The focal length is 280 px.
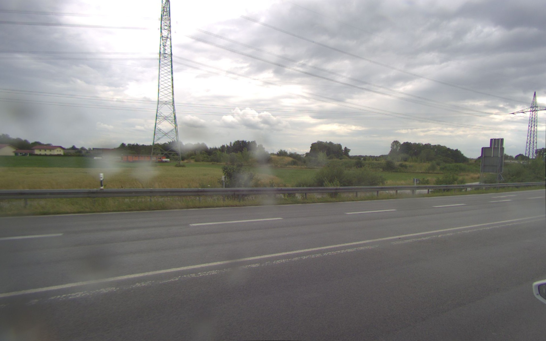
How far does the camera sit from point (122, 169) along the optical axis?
1651 inches

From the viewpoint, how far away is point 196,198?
12.7 meters

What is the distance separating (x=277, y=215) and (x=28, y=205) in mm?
8710

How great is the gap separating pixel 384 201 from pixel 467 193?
10.1 m

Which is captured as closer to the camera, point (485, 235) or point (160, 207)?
point (485, 235)

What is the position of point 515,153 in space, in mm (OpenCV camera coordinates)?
(48193, -3607, 55998)

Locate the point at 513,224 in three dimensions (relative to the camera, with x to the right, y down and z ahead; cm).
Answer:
(746, 155, 875)

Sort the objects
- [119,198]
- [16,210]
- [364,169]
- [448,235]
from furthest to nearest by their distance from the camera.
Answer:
[364,169]
[119,198]
[16,210]
[448,235]

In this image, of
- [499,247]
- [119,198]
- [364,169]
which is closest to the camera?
[499,247]

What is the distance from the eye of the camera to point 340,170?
41729 millimetres

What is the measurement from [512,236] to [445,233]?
157cm

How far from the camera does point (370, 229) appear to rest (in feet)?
24.5

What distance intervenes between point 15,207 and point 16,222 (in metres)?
2.60

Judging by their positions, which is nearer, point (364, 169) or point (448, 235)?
point (448, 235)

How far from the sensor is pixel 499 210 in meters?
11.8

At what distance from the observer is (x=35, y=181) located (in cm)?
2838

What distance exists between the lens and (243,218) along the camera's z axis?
28.8 feet

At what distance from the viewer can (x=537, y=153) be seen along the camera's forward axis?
6216cm

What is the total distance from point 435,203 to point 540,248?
29.8 feet

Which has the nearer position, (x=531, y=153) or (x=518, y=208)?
(x=518, y=208)

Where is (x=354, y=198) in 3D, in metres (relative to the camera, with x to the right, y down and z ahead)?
(4.65, 1.45, 16.43)

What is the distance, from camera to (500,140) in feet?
102

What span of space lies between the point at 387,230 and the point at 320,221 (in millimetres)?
1968
